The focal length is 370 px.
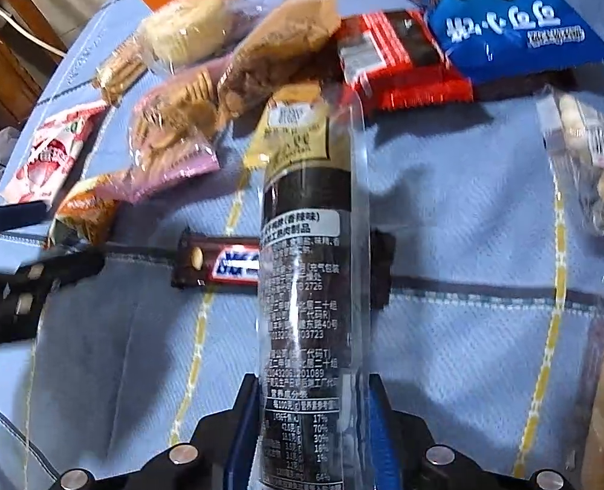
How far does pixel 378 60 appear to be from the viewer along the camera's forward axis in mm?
145

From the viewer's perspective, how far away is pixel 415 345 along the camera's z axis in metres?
0.140

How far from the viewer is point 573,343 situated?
0.117 meters

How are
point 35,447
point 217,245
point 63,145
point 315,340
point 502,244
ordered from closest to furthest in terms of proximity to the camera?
point 315,340, point 502,244, point 217,245, point 35,447, point 63,145

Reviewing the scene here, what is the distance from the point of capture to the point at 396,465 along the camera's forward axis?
2.71 inches

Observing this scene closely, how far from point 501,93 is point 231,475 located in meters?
0.197

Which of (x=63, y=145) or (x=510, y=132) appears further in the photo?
(x=63, y=145)

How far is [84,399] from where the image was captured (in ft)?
0.628

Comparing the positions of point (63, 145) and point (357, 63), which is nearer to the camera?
point (357, 63)

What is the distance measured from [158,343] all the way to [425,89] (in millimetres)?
181

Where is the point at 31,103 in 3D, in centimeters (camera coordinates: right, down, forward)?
(-63.4, -35.6, 66.1)

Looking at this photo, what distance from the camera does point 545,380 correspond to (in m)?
0.117

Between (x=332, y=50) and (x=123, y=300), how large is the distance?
179 millimetres

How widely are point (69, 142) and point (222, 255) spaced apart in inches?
8.09

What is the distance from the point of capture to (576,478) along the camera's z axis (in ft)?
0.316

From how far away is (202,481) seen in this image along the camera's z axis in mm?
66

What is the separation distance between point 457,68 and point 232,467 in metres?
0.167

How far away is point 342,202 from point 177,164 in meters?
0.107

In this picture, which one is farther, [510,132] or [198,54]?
[198,54]

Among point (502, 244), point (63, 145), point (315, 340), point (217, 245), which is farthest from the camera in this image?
point (63, 145)

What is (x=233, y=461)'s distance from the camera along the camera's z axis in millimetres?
72

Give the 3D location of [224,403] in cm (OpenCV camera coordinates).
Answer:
(-3.7, 7.3, 16.0)

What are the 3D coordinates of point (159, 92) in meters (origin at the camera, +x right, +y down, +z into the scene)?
(-0.091, -0.100, 0.213)
